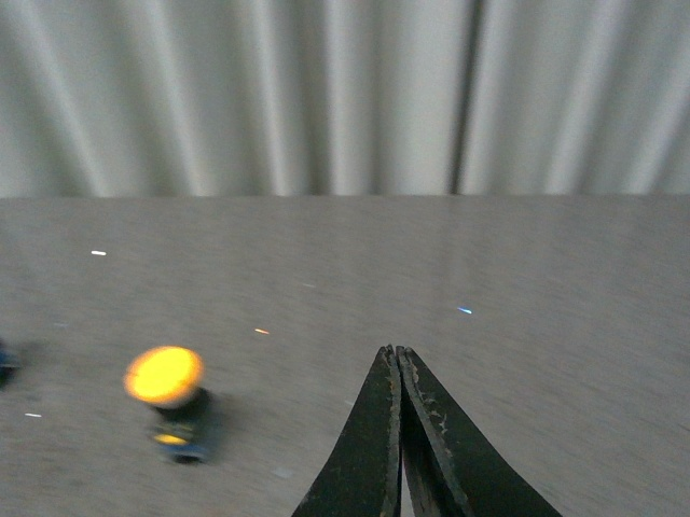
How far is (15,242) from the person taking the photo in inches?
20.66

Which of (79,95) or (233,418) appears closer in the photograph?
(233,418)

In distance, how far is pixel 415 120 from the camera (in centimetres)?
55.2

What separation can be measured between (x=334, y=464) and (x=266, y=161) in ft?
1.910

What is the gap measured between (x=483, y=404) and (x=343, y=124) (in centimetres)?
38.2

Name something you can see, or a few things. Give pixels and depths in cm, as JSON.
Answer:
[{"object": "yellow button", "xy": [168, 397], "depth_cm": 24.5}]

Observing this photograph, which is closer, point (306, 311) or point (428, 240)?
point (306, 311)

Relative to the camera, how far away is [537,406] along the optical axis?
31.8 cm

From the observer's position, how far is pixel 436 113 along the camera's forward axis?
1.764 feet

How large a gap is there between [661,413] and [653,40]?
45.0cm

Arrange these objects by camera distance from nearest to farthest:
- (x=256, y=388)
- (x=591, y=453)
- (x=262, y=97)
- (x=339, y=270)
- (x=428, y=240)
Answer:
(x=591, y=453) < (x=256, y=388) < (x=339, y=270) < (x=428, y=240) < (x=262, y=97)

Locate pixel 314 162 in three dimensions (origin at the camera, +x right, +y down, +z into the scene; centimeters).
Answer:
(-4.4, -14.3, 60.6)

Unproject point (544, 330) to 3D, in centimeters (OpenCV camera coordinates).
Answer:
(17.9, 6.0, 38.4)

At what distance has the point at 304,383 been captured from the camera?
0.340m

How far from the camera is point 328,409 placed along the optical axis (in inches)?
12.57

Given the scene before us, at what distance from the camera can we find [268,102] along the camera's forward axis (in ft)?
1.764

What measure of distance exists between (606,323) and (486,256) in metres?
0.137

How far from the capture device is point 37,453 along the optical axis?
0.294 metres
